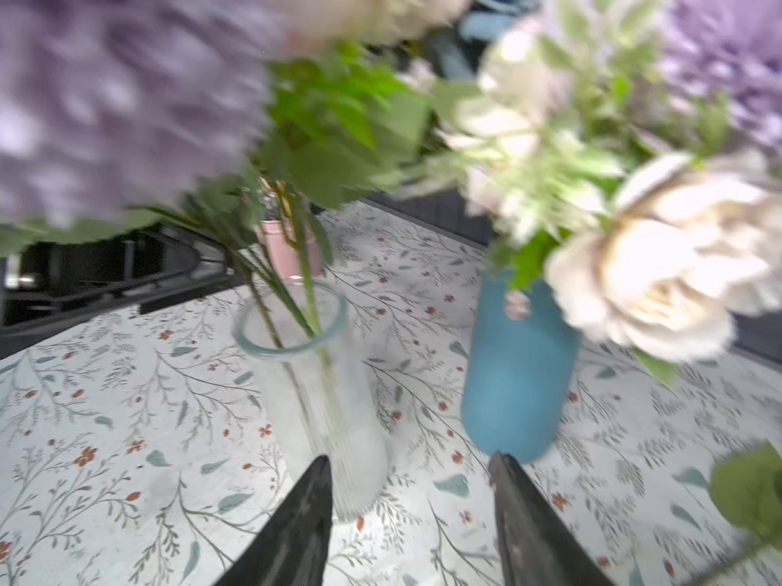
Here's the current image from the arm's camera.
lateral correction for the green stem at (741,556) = right
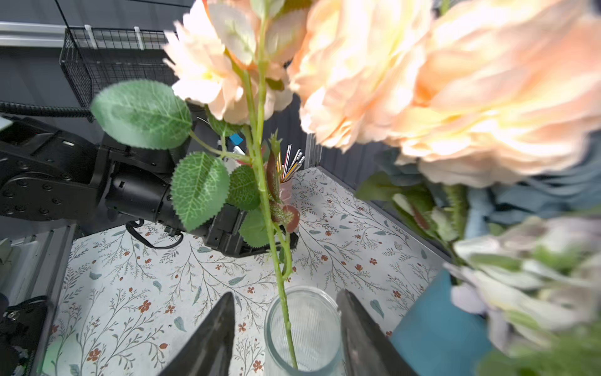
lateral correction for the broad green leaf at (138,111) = left
